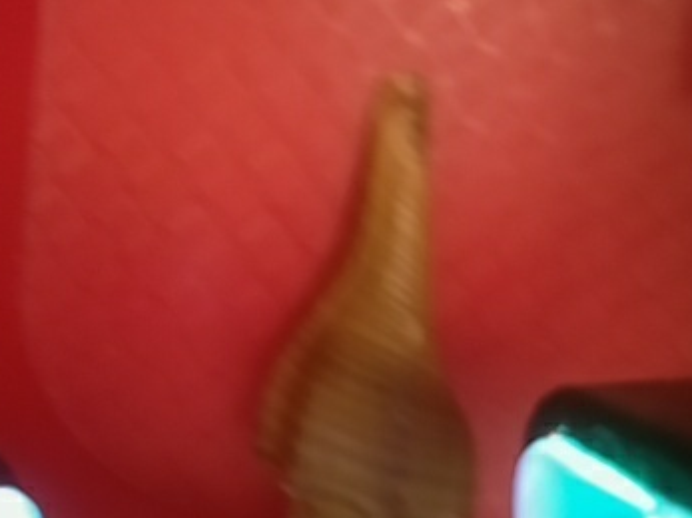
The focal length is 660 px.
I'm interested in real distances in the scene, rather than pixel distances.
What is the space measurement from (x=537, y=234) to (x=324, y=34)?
0.05 meters

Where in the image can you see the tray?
[182, 8]

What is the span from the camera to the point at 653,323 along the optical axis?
11.8 centimetres

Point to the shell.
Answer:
[367, 427]

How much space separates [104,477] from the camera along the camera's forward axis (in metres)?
0.11

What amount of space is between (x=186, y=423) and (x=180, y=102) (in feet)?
0.18

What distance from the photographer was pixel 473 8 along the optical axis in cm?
10.6

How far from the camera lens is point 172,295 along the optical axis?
11.1 centimetres

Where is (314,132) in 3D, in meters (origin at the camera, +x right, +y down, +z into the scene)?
(-0.005, -0.021, 0.107)

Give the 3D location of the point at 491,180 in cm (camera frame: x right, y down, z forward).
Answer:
(2.4, -1.3, 11.1)

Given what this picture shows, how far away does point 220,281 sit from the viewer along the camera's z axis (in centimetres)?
11.1

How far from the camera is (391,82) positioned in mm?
107

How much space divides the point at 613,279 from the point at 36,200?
3.89 inches

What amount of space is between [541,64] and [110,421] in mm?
95

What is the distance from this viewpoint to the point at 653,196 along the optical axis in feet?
0.37

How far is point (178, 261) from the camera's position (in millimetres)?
110
